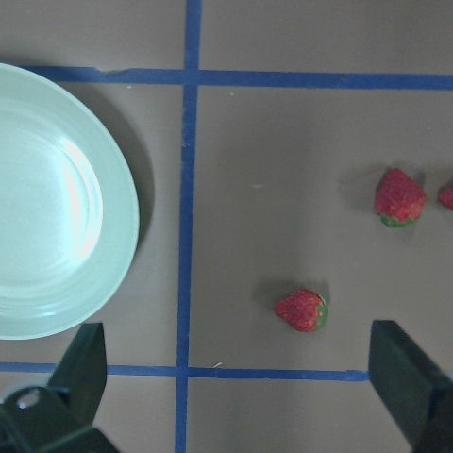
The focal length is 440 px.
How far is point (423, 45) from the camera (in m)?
0.28
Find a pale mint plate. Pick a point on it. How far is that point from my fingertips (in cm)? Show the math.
Where the fingertips would meet: at (236, 332), depth ~ 15.9 cm
Pale mint plate: at (18, 207), depth ~ 31.6 cm
Ahead = object depth - fingertip depth = 31.6 - 15.9 = 15.7 cm
Right of the fingertips ~ -14.4 cm
Down from the fingertips ~ -5.2 cm
Straight-line distance = sqrt(ahead**2 + right**2 + down**2) = sqrt(15.7**2 + (-14.4)**2 + (-5.2)**2) = 21.9 cm
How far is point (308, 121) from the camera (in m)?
0.30
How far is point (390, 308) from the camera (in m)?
0.35
